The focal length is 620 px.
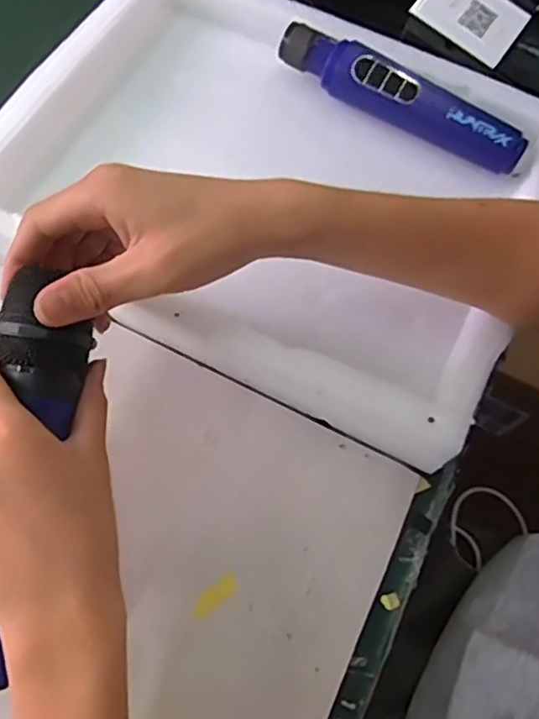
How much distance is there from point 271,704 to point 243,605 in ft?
0.176

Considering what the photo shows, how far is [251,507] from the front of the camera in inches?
15.08

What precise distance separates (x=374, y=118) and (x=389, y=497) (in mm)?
279

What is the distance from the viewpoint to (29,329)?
28.6cm

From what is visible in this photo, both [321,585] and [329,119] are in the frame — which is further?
[329,119]

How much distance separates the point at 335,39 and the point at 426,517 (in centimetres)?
35.3

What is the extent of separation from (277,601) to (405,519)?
0.094m

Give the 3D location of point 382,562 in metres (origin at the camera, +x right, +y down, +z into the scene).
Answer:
(0.068, 0.122, 0.373)

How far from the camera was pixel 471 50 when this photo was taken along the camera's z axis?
19.72 inches

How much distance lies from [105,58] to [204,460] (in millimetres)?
297

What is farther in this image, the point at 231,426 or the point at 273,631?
the point at 231,426

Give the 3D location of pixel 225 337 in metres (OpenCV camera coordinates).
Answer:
(-0.026, -0.013, 0.367)

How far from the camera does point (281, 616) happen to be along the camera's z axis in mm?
355

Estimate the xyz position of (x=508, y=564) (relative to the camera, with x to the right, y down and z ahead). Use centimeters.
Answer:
(17.9, 15.5, 47.0)

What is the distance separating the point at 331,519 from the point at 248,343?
0.121 metres

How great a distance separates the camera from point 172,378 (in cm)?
39.9

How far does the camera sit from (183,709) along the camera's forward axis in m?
0.325

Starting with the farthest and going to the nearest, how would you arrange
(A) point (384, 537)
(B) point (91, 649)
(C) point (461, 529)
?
(C) point (461, 529) > (A) point (384, 537) > (B) point (91, 649)

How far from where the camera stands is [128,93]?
457mm

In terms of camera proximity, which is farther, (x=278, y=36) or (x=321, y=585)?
(x=278, y=36)

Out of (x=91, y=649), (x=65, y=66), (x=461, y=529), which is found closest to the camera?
(x=91, y=649)

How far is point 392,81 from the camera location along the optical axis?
1.505 feet

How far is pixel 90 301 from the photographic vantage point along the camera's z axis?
287 mm
